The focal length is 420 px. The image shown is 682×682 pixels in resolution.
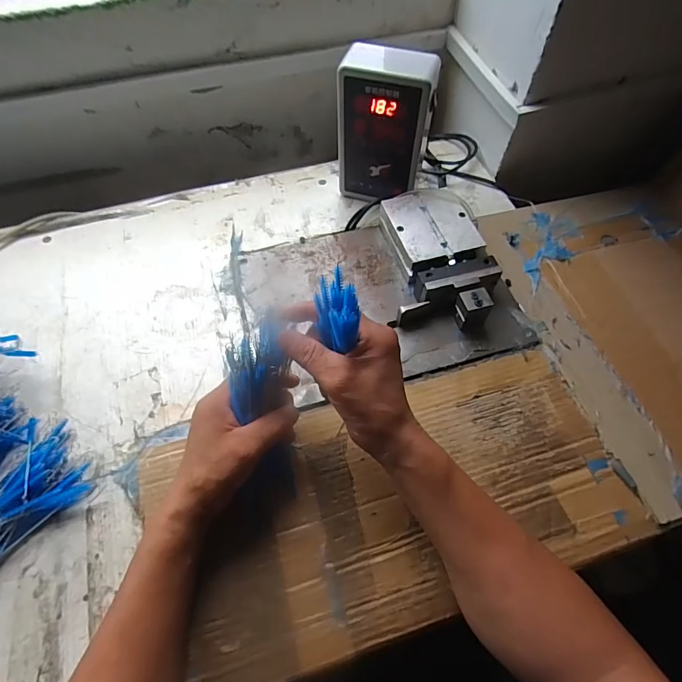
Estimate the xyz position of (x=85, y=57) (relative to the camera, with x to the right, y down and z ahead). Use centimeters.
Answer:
(-32.7, -36.2, 53.4)

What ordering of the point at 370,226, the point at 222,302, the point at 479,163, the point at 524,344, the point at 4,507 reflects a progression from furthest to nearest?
the point at 479,163, the point at 370,226, the point at 222,302, the point at 524,344, the point at 4,507

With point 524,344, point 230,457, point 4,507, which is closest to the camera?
point 230,457

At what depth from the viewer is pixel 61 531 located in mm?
384

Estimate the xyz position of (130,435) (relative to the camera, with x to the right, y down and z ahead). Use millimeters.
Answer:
(-218, 98, 432)

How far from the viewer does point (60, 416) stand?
43.8 centimetres

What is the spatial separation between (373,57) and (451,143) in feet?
0.848

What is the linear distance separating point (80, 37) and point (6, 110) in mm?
149

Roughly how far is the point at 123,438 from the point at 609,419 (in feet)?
1.646

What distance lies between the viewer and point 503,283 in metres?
0.518

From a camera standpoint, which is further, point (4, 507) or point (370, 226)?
point (370, 226)

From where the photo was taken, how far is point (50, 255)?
563mm

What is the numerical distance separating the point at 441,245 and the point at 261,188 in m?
0.297

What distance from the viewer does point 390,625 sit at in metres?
0.344

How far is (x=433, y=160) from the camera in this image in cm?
64.3

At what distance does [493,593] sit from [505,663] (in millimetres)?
58

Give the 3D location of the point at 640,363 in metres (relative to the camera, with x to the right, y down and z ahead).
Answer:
(0.340, 0.025, 0.474)

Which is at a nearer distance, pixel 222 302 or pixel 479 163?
pixel 222 302

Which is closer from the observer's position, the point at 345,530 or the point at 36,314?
the point at 345,530

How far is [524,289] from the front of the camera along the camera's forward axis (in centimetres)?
51.8

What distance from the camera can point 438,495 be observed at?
0.316 meters

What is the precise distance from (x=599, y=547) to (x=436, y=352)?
0.761 ft

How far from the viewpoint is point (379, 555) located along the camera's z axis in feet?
1.220
